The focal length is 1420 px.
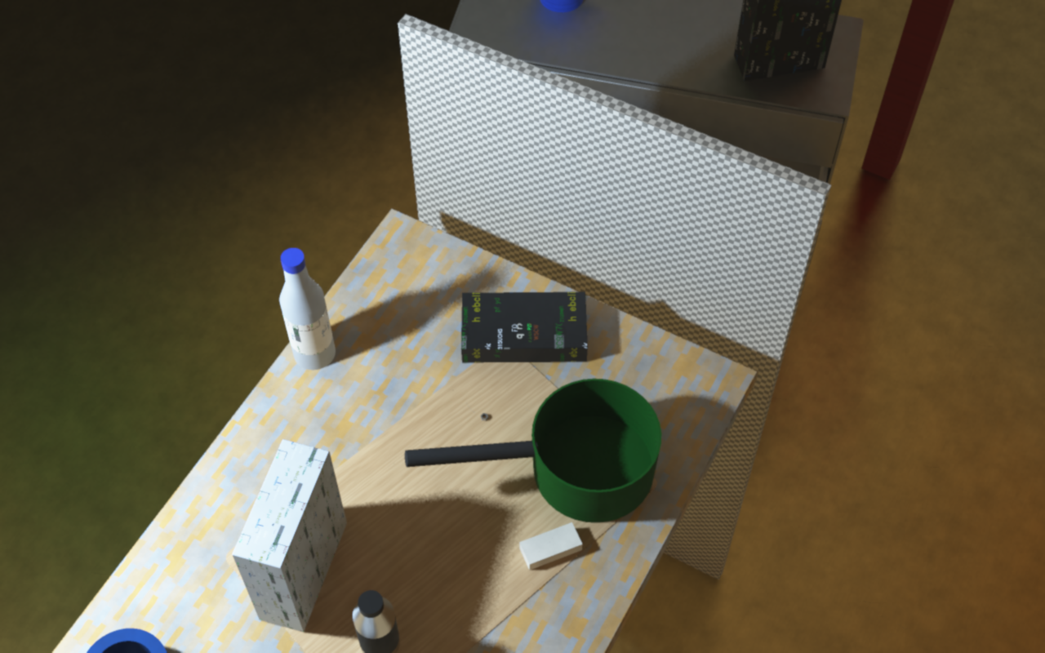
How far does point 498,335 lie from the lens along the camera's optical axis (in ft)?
6.592

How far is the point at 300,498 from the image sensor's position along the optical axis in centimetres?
168.7

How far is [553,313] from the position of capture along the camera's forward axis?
79.93 inches

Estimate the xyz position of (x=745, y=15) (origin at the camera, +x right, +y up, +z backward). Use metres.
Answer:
(0.399, 0.557, -2.535)

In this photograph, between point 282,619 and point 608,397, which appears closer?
point 282,619

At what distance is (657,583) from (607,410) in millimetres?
938

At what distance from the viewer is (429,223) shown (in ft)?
7.628

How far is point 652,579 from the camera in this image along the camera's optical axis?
9.187ft

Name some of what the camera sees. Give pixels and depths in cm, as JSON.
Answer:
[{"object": "pot", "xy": [579, 450], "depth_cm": 194.5}]

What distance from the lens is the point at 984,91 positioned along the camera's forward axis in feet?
11.520

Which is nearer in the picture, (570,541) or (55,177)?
(570,541)

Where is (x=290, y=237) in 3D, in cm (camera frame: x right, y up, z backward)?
(-53.5, 20.4, -327.0)

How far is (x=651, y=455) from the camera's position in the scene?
192.8 cm

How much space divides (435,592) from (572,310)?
45.5 centimetres

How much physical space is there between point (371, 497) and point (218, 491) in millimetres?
207

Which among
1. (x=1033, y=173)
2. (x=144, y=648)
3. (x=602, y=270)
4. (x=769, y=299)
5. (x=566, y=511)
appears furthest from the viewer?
(x=1033, y=173)

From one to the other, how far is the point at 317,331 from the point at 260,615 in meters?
0.394

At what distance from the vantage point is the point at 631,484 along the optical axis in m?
1.815
